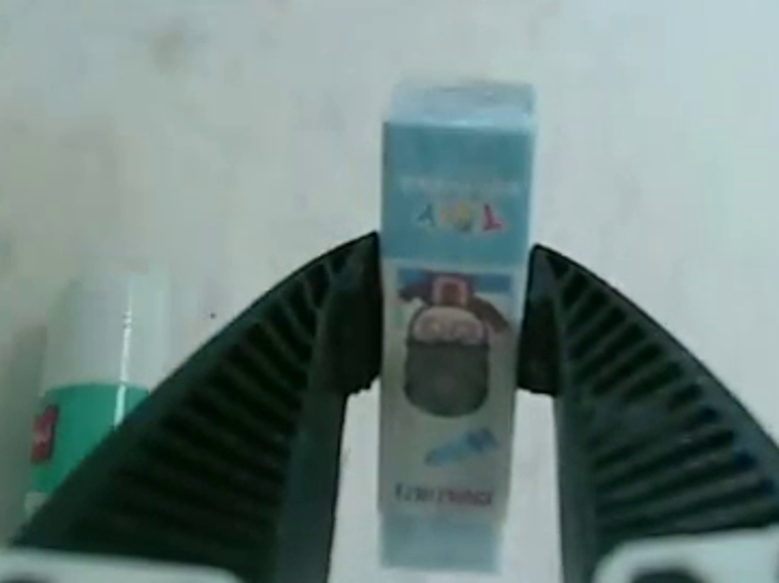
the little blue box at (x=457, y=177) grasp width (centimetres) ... 2
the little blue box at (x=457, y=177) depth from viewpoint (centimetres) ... 12
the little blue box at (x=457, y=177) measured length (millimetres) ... 70
